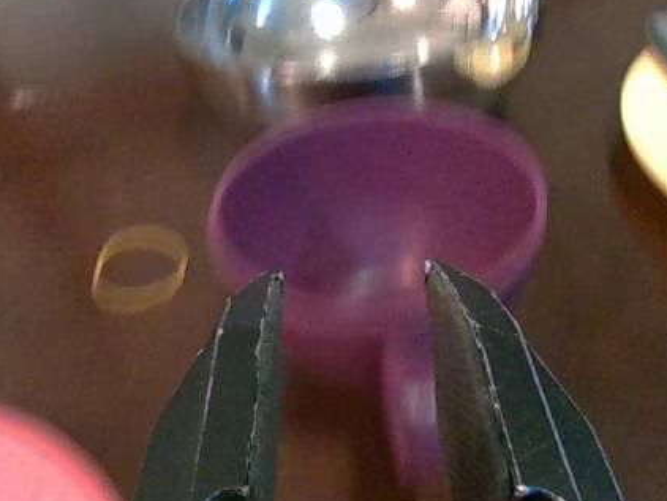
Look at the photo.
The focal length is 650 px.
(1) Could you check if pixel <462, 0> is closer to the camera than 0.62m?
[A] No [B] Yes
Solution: [B]
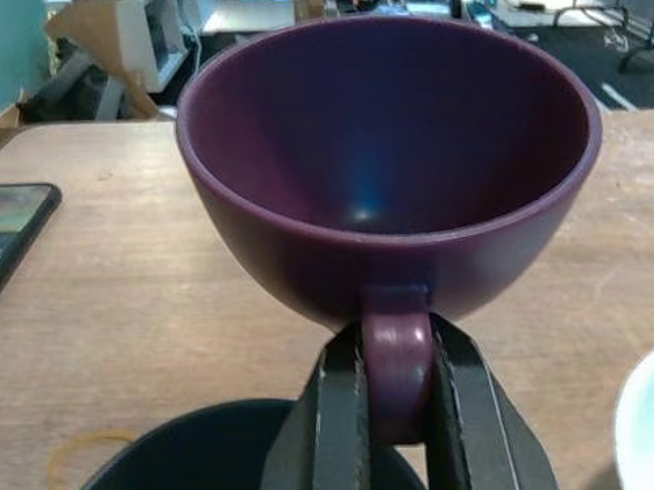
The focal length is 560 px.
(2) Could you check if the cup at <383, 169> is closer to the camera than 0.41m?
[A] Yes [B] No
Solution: [A]
